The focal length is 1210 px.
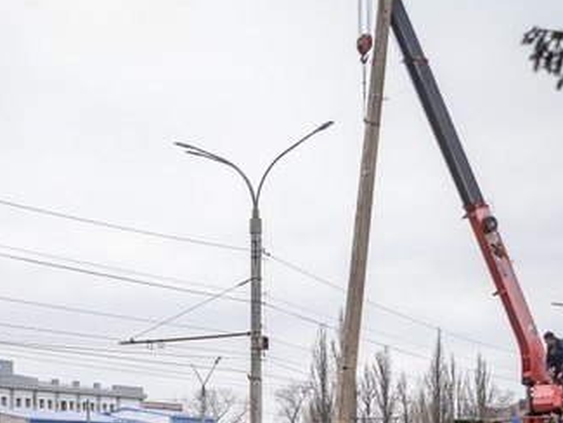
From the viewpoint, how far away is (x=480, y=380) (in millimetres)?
70862

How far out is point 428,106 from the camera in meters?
21.4

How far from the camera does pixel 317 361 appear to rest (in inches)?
2303

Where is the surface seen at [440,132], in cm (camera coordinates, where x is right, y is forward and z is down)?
(274, 2152, -135)

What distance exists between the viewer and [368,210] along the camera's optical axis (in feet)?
52.2

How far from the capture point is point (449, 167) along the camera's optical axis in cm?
2189

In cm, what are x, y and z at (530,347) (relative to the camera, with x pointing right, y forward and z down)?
(456, 2268, 251)

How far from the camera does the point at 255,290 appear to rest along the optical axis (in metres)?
24.8

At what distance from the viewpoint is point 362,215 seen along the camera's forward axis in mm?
15845

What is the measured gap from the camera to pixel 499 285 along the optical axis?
2257 cm

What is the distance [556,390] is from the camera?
894 inches
